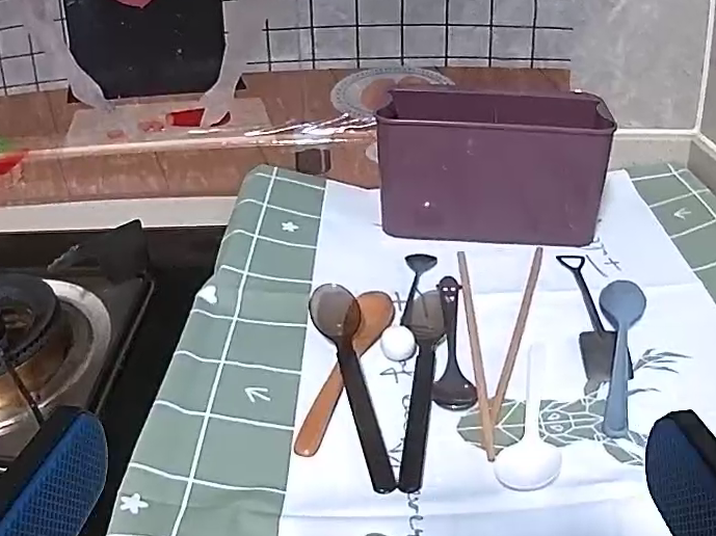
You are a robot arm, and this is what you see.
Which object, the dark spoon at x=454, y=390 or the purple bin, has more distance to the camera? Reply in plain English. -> Of the pair the dark spoon at x=454, y=390 and the purple bin, the one farther out is the purple bin.
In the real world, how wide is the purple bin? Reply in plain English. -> To fit around the purple bin, the fingers should spread 0.180 metres.
